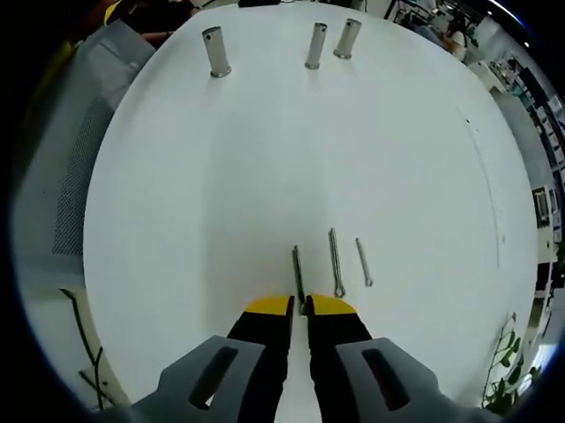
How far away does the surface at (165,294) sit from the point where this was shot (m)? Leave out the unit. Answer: 0.112
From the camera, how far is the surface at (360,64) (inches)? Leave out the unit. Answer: 7.3
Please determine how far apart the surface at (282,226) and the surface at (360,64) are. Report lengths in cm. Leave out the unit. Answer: 24.7
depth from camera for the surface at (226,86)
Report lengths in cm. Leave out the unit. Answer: 15.6
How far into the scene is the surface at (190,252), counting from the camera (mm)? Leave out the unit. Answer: 121
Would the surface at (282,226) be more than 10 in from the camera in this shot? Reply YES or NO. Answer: NO.
